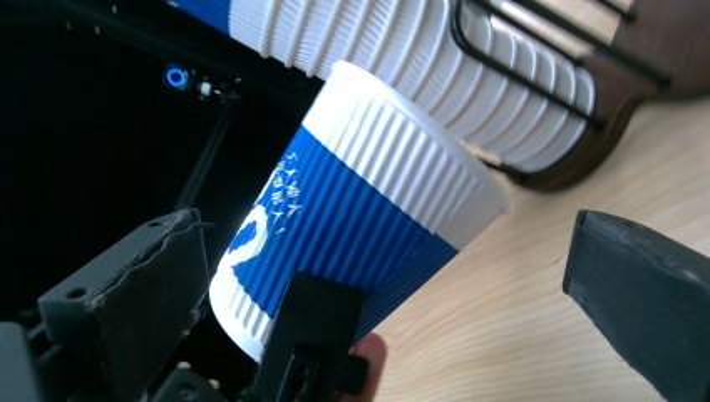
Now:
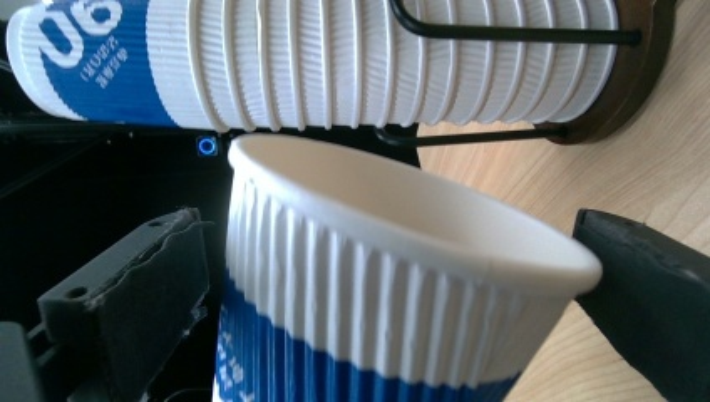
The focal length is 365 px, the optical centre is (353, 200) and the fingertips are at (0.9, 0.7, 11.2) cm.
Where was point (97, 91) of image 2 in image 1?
out of view
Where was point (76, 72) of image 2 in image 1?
out of view
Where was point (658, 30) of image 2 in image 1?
[615, 129]
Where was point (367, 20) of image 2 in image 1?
[427, 21]
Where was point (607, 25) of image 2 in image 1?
[585, 109]
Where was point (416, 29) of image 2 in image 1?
[462, 44]
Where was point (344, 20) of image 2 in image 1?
[409, 13]
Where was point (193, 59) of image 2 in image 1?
out of view
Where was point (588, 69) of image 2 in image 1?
[563, 133]
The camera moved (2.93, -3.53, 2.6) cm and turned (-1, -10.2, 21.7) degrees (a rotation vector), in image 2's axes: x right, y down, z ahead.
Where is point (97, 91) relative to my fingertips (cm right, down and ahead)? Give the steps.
In image 1: out of view, so can't triangulate
Depth ≈ 17.9 cm
Right of the camera ≈ -12.7 cm
Down from the camera ≈ -5.4 cm
From the fingertips = (right, down, depth) - fingertips = (-12.7, -5.4, 17.9) - (0.9, 0.7, 11.2) = (-13.6, -6.1, 6.7) cm
Would the fingertips close on that exact spot? no
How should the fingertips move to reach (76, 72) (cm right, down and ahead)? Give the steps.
In image 1: out of view, so can't triangulate
Depth ≈ 17.5 cm
Right of the camera ≈ -13.5 cm
Down from the camera ≈ -6.2 cm
From the fingertips = (right, down, depth) - fingertips = (-13.5, -6.2, 17.5) - (0.9, 0.7, 11.2) = (-14.4, -6.9, 6.3) cm
Would the fingertips close on that exact spot? no
